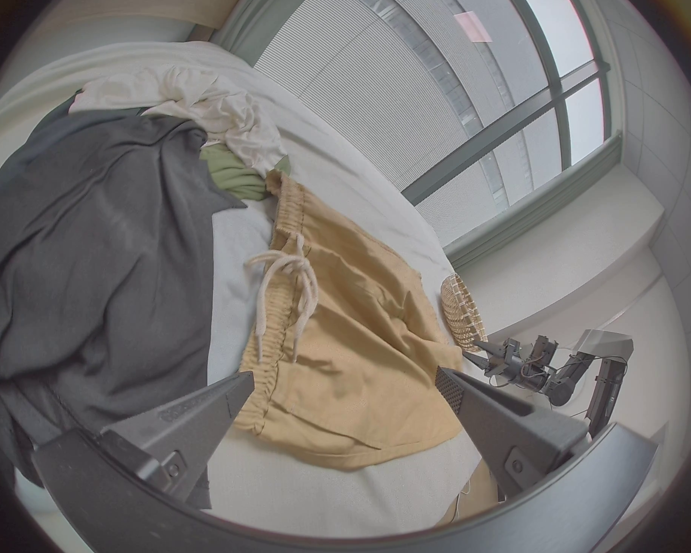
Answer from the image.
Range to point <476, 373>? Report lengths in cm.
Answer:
56.5
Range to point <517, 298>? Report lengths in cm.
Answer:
151.8
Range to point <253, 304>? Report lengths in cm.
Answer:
16.0
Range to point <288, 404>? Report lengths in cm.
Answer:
13.3
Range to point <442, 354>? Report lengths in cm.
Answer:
32.5
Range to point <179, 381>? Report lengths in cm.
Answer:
8.3
